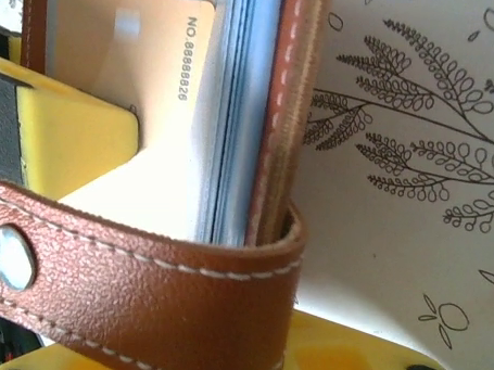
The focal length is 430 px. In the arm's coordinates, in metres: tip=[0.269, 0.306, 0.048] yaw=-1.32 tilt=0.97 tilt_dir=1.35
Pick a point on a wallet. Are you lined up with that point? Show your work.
Wallet: pixel (188, 317)
Going straight down, the gripper lands at: (315, 284)
Gap right in the picture ≈ 0.032 m (measured parallel to the ground, though from here the point appears left of the landing spot)
Gap up in the picture ≈ 0.019 m (measured parallel to the ground, though from here the point appears below the landing spot)
Picture right, in the arm's axes = (cos(yaw), sin(yaw)) = (cos(-1.32), sin(-1.32)) = (0.248, -0.969)
Picture up, in the arm's axes = (-sin(yaw), cos(yaw)) = (0.969, 0.248)
Move = gap right × picture right + gap up × picture up = 0.032 × (0.248, -0.969) + 0.019 × (0.969, 0.248) = (0.026, -0.026) m
Goal = tip + move = (0.269, 0.306) + (0.026, -0.026) = (0.295, 0.280) m
Length of the move = √(0.026² + (-0.026)²) = 0.037 m
Lined up (within 0.02 m)? 0.037 ≥ 0.02, so no
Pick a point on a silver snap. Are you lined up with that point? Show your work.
Silver snap: pixel (12, 256)
Going straight down, the gripper lands at: (315, 284)
Gap right in the picture ≈ 0.009 m (measured parallel to the ground, though from here the point appears left of the landing spot)
Gap up in the picture ≈ 0.023 m
Picture right, in the arm's axes = (cos(yaw), sin(yaw)) = (cos(-1.32), sin(-1.32)) = (0.248, -0.969)
Picture up, in the arm's axes = (-sin(yaw), cos(yaw)) = (0.969, 0.248)
Move = gap right × picture right + gap up × picture up = 0.009 × (0.248, -0.969) + 0.023 × (0.969, 0.248) = (0.025, -0.003) m
Goal = tip + move = (0.269, 0.306) + (0.025, -0.003) = (0.294, 0.303) m
Length of the move = √(0.025² + (-0.003)²) = 0.025 m
Lined up (within 0.02 m)? 0.025 ≥ 0.02, so no
